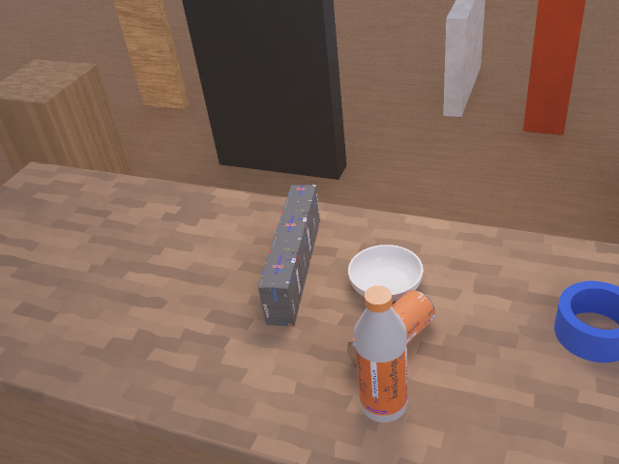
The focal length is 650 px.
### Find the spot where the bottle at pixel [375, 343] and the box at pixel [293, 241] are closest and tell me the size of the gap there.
155 mm

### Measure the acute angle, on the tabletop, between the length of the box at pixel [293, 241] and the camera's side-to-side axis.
80°

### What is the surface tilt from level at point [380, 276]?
0°

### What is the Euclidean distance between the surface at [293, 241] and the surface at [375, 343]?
298 mm

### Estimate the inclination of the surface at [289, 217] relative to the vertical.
90°

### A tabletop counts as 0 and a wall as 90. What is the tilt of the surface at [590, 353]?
90°

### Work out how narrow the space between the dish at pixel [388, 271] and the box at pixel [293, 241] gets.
71 mm

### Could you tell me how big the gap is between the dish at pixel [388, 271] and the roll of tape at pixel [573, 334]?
193 mm

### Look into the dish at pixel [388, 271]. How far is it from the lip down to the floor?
30 mm

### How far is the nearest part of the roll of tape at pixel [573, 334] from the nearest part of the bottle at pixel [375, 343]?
229 mm

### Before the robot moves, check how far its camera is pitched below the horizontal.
39°

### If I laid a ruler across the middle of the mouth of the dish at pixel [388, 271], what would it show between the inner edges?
107 mm

